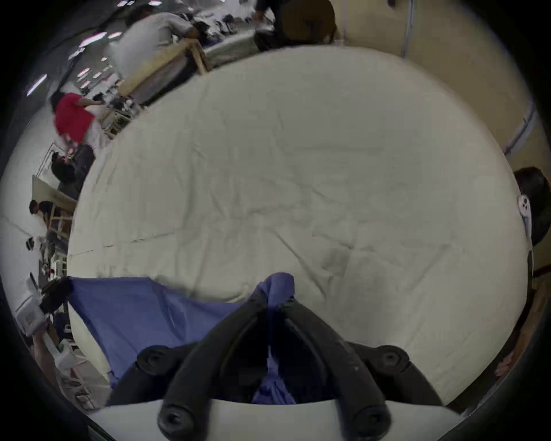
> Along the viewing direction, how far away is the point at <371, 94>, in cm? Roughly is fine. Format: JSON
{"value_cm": 24}
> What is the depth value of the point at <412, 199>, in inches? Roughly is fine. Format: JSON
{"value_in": 7}
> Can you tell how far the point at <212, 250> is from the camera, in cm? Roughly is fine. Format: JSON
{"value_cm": 20}
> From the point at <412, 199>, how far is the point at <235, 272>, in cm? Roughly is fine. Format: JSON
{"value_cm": 25}
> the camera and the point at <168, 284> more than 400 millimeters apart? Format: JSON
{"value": false}
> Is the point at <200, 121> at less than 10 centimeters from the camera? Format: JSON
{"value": false}
